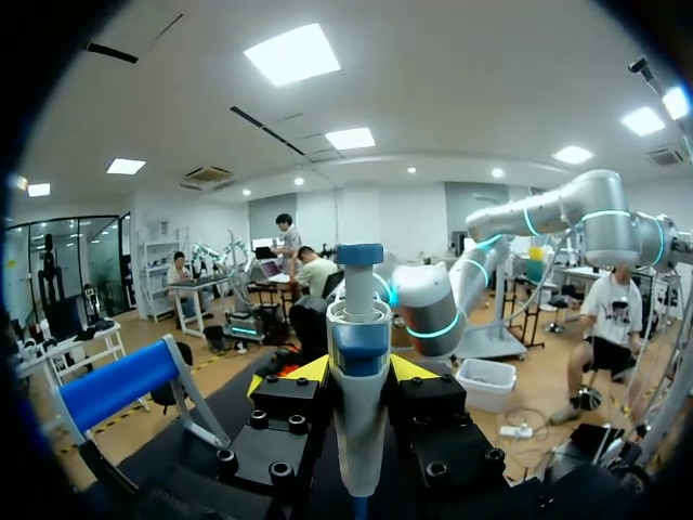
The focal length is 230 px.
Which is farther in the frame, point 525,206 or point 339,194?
point 339,194

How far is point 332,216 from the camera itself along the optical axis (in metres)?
5.52

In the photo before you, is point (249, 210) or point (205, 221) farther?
point (249, 210)

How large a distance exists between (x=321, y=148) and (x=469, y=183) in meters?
3.65

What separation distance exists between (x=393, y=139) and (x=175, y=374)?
3.47 m

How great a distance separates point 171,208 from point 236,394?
4961 mm

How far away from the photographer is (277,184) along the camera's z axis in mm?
4643

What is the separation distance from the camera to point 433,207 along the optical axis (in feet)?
16.59

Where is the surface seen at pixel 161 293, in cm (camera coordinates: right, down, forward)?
(-377.3, 43.2, 323.8)

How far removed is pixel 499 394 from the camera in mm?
1126

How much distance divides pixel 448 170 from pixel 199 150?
438.9 centimetres

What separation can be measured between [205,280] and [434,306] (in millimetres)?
3507

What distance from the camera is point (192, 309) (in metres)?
3.24

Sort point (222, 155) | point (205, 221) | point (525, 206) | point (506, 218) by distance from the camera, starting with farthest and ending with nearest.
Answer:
point (205, 221), point (222, 155), point (506, 218), point (525, 206)

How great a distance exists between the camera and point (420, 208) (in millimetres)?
5104

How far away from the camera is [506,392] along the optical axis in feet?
3.61

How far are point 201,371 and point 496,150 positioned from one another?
5003 mm

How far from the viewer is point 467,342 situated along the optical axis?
213.2cm

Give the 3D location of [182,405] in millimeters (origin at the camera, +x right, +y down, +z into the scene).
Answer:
(-395, 305, 337)

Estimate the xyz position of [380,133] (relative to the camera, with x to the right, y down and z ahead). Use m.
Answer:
(0.319, -1.876, 2.748)

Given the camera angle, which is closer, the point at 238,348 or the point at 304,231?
the point at 238,348

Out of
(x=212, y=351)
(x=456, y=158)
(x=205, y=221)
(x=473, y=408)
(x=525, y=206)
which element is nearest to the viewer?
(x=525, y=206)

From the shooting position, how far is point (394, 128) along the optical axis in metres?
2.56
